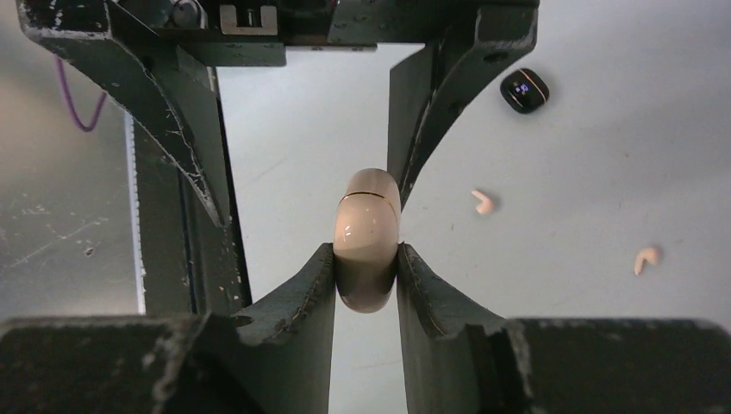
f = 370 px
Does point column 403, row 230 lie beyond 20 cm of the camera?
Yes.

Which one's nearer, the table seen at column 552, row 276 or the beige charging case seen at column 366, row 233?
Closer: the beige charging case

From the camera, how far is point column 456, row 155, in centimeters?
Maybe 44 cm.

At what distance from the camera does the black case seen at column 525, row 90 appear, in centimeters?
Its depth is about 42 cm.

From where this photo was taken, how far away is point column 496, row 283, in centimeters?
Maybe 40 cm.

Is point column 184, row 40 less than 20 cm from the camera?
Yes.

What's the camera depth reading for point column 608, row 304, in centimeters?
Roughly 38 cm from the viewpoint.

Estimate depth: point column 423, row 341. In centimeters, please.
Roughly 7 cm.

